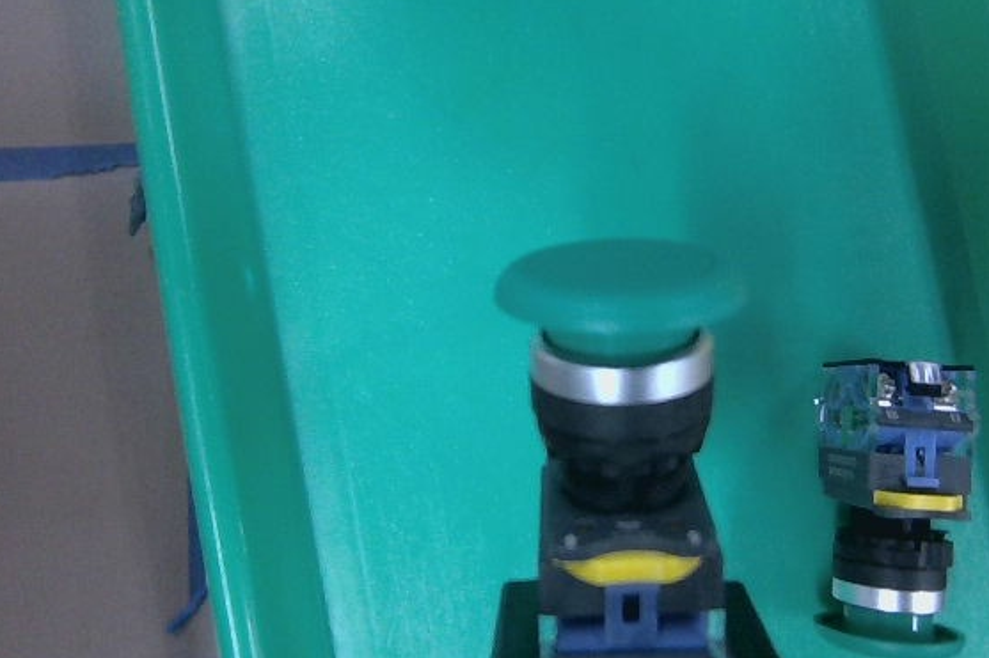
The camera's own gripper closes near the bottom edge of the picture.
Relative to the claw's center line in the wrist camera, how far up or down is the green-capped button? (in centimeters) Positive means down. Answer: -7
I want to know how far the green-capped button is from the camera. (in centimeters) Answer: 12
